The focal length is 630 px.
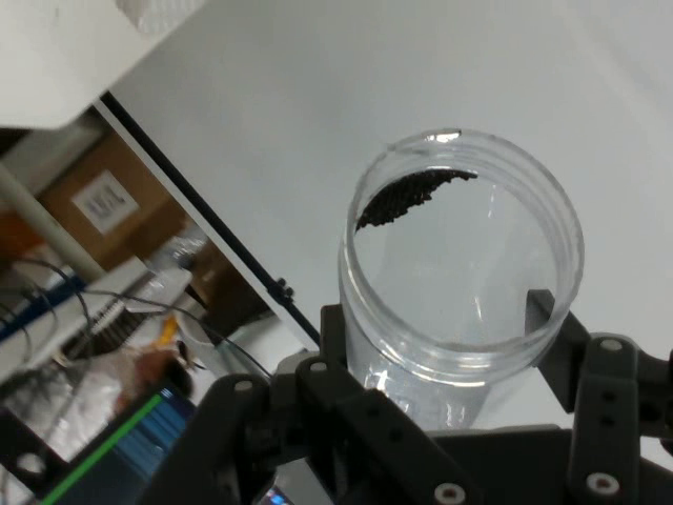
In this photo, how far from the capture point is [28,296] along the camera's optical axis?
1230 mm

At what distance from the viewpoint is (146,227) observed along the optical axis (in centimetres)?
134.4

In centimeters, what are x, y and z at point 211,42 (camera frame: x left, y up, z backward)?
(21.0, 35.2, -107.3)

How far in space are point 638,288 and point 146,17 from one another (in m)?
1.003

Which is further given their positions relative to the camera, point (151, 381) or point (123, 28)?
point (151, 381)

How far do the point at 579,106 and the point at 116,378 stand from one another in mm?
1670

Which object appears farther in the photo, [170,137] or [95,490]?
[170,137]

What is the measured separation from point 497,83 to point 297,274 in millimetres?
483

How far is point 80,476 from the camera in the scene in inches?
39.86

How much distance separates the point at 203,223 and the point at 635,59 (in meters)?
0.750

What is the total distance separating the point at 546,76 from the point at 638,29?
0.147 metres

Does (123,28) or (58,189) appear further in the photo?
(58,189)

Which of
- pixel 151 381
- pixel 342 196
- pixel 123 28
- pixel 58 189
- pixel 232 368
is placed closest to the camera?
pixel 123 28

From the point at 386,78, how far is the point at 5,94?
24.01 inches

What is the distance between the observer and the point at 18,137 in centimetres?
119.9

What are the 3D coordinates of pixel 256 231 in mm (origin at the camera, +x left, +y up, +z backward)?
(150, 38, -1171)

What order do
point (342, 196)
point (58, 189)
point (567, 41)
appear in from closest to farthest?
point (567, 41)
point (342, 196)
point (58, 189)

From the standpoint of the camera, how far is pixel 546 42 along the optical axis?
3.310 ft

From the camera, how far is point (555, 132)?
3.454 ft

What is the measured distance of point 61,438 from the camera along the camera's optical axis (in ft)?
6.123

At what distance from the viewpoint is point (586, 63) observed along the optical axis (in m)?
1.011

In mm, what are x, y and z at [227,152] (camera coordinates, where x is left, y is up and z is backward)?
(195, 178, -1130)

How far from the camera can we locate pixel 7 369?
2.586 ft
